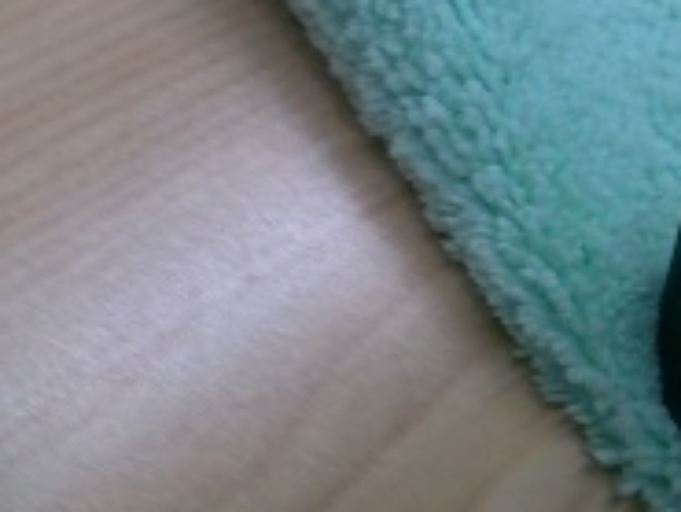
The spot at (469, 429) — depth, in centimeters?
Approximately 10.0 cm
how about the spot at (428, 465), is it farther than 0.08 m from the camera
Yep
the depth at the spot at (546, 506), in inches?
Approximately 3.9 in
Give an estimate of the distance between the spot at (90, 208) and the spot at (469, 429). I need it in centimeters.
Approximately 5.5 cm
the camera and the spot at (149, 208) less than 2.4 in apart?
Nope
